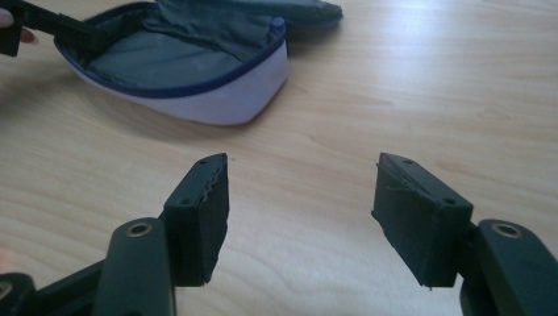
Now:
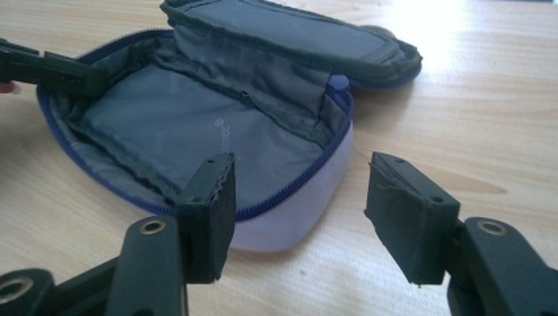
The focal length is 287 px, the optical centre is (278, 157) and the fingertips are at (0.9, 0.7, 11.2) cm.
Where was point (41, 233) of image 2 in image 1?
[53, 141]
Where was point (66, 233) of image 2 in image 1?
[72, 140]
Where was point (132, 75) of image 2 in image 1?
[125, 38]
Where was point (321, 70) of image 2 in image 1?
[266, 15]
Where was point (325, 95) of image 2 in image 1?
[270, 33]
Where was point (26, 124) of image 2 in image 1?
[40, 76]
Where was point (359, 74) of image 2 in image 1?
[291, 14]
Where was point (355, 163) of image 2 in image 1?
[295, 82]
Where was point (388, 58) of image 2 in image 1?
[312, 3]
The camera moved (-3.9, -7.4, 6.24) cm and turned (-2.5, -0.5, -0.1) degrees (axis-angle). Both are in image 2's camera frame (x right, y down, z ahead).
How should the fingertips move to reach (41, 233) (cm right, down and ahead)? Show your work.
Same point in image 1: (53, 141)
Lens distortion: small
With the camera's turn undone = (53, 141) rotated by (2.5, 0.5, 0.1) degrees = (56, 128)
Parallax in y = 128 − 233 = -105 px
Pixels from centre = 128 − 157 = -29 px
Depth = (focal length × move down − pixels from centre × move ahead) / parallax = (287 × (-7.4) − (-29) × 6.24) / (-105) = (-2123.8 − (-180.96)) / (-105) = -1942.84 / (-105) = 18.5 cm
Right of the camera ≈ -15.5 cm
Down from the camera ≈ 5.0 cm
Offset = (right, down, depth) − fingertips = (-15.5, 5.0, 18.5) − (0.9, 0.7, 11.2) = (-16.4, 4.3, 7.3) cm
Between the fingers? no
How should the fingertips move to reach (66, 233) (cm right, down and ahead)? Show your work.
Same point in image 1: (72, 140)
Lens distortion: small
With the camera's turn undone = (72, 140) rotated by (2.5, 0.5, 0.1) degrees = (75, 127)
Parallax in y = 127 − 233 = -106 px
Pixels from centre = 127 − 157 = -30 px
Depth = (focal length × move down − pixels from centre × move ahead) / parallax = (287 × (-7.4) − (-30) × 6.24) / (-106) = (-2123.8 − (-187.2)) / (-106) = -1936.6 / (-106) = 18.3 cm
Right of the camera ≈ -13.7 cm
Down from the camera ≈ 4.9 cm
Offset = (right, down, depth) − fingertips = (-13.7, 4.9, 18.3) − (0.9, 0.7, 11.2) = (-14.6, 4.2, 7.1) cm
Between the fingers? no
